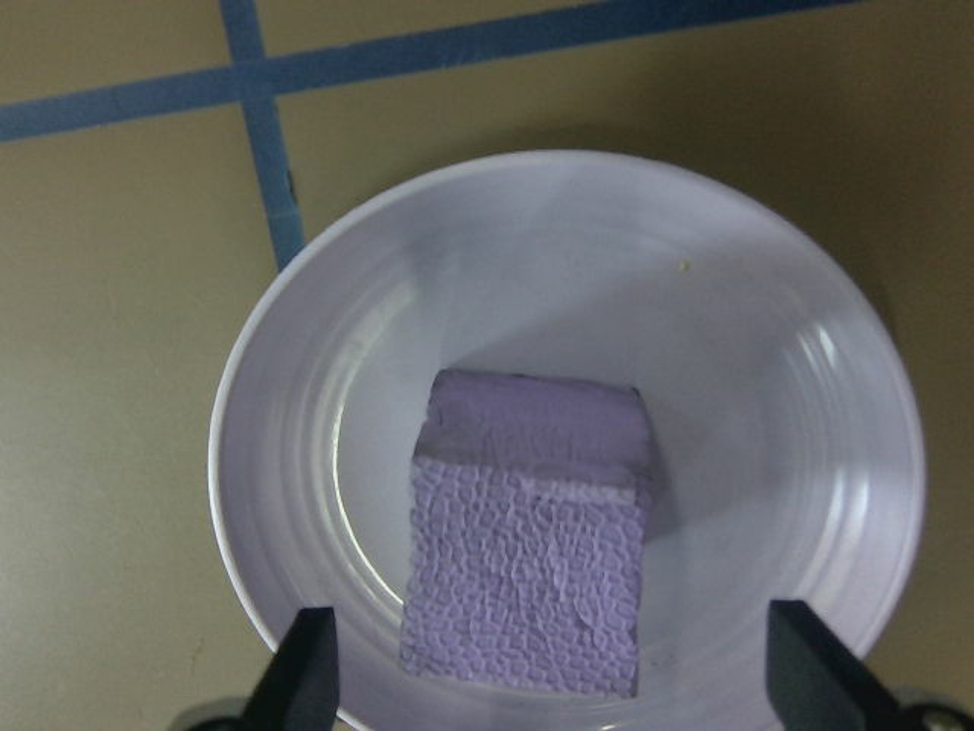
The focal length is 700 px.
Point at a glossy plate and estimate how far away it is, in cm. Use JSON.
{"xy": [586, 265], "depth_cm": 20.7}
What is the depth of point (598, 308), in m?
0.211
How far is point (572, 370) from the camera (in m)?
0.217
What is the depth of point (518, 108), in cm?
20.0
